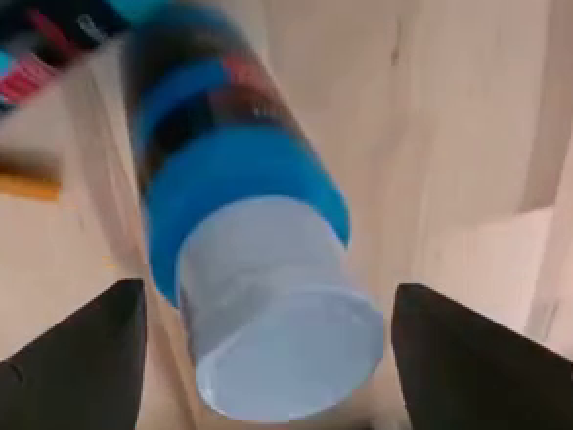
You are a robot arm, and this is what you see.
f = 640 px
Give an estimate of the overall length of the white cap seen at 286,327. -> 3.2 cm
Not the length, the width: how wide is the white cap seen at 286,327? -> 2.3 cm
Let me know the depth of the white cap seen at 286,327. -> 8.0 cm
